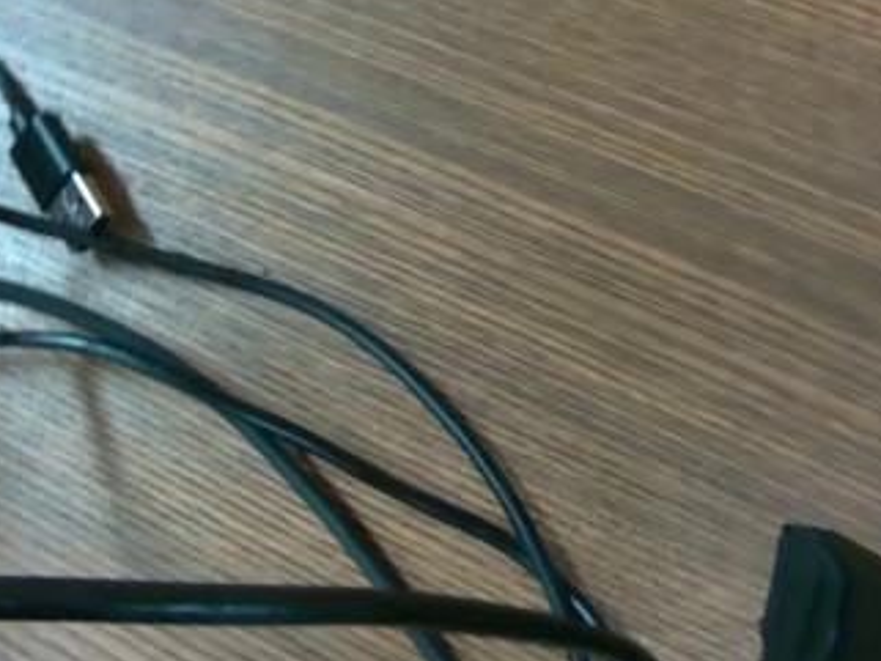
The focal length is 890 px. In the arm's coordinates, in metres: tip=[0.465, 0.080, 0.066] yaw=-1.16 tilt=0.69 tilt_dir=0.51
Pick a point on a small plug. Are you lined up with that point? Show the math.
Small plug: at (48, 152)
Where the gripper would land if it went straight down: (397, 532)
Error right in the picture ≈ -0.074 m
Error up in the picture ≈ 0.076 m
Picture right, in the arm's axes = (cos(yaw), sin(yaw)) = (cos(-1.16), sin(-1.16)) = (0.399, -0.917)
Picture up, in the arm's axes = (-sin(yaw), cos(yaw)) = (0.917, 0.399)
Move = error right × picture right + error up × picture up = -0.074 × (0.399, -0.917) + 0.076 × (0.917, 0.399) = (0.040, 0.098) m
Goal = tip + move = (0.465, 0.080) + (0.040, 0.098) = (0.505, 0.178) m
Length of the move = √(0.040² + 0.098²) = 0.106 m
Lined up (within 0.02 m)? 0.106 ≥ 0.02, so no
